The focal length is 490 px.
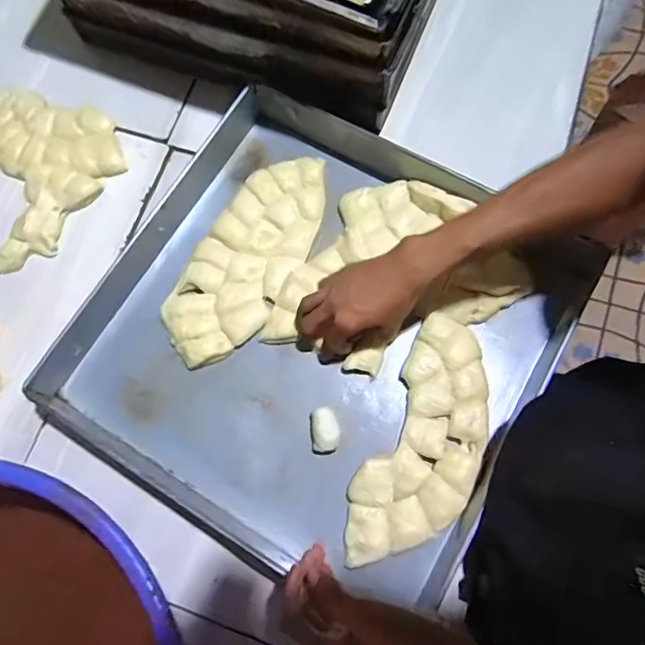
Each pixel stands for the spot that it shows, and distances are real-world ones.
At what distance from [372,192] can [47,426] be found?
462 mm

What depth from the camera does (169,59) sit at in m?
0.66

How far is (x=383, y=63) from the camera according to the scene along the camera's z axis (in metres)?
0.52

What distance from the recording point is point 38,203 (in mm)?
611

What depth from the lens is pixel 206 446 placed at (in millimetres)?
547

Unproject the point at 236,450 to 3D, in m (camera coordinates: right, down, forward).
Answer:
(-0.095, 0.141, 0.546)

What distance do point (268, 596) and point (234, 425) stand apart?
0.580 feet

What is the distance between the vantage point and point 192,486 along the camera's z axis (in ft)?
1.75

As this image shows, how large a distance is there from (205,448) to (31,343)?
0.26 metres

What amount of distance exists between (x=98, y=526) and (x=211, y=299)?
0.873 feet

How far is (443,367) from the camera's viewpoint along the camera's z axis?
53.9 centimetres

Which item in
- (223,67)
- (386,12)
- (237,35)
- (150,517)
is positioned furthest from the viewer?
(223,67)

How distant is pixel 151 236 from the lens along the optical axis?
584 millimetres

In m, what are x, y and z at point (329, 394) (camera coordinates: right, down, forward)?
(0.008, 0.081, 0.555)

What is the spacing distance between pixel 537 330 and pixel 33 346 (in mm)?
592

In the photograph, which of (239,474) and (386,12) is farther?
(239,474)

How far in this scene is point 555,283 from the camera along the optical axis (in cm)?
60.0

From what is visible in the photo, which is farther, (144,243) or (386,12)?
(144,243)

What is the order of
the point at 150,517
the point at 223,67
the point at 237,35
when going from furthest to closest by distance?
the point at 223,67
the point at 237,35
the point at 150,517

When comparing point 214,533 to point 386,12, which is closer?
point 386,12

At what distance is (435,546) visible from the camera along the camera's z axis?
496 mm

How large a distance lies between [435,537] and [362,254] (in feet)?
1.04

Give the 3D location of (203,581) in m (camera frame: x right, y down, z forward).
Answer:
(-0.124, 0.268, 0.512)
